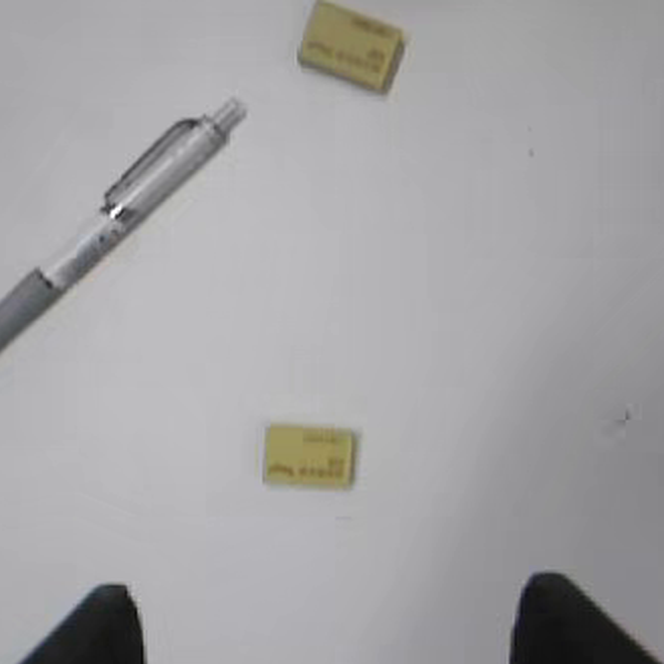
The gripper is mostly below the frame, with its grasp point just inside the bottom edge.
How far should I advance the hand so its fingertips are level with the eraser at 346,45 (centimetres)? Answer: about 26.8 centimetres
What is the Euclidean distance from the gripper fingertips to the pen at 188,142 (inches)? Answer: about 10.4 inches
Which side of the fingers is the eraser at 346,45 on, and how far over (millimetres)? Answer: right: 11 millimetres
